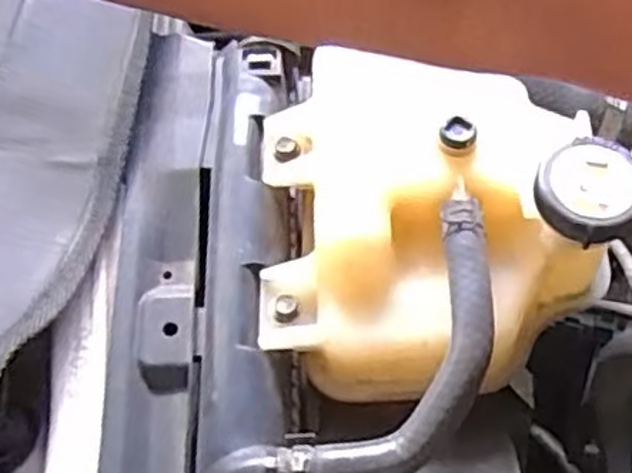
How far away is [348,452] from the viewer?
356mm

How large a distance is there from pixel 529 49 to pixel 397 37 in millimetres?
36

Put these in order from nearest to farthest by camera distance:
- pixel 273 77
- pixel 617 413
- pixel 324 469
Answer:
pixel 324 469 → pixel 617 413 → pixel 273 77

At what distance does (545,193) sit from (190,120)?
199 mm

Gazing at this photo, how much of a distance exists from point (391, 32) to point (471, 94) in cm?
20.6

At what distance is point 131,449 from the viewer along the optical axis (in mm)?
381

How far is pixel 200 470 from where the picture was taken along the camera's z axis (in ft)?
1.211

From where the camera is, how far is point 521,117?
1.410ft

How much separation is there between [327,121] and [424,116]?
0.168ft

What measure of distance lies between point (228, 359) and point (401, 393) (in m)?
0.084

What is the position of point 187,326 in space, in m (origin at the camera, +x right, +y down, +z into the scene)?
(-0.059, 0.043, 0.414)

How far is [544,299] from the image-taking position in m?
0.416

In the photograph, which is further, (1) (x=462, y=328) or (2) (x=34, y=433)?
(2) (x=34, y=433)

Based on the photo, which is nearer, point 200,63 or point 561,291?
point 561,291

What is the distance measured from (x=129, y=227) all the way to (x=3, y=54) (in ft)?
0.464

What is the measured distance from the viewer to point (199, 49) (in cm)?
48.9

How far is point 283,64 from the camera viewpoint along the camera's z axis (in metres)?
0.483

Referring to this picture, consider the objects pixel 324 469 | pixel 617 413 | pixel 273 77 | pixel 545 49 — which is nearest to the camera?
pixel 545 49

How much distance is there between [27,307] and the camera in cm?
39.9

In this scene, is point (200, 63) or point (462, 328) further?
point (200, 63)

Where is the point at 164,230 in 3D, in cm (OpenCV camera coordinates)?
(-7.4, -0.3, 44.2)

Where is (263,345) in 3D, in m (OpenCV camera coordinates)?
(-0.023, 0.050, 0.394)

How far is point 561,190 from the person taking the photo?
0.359 m
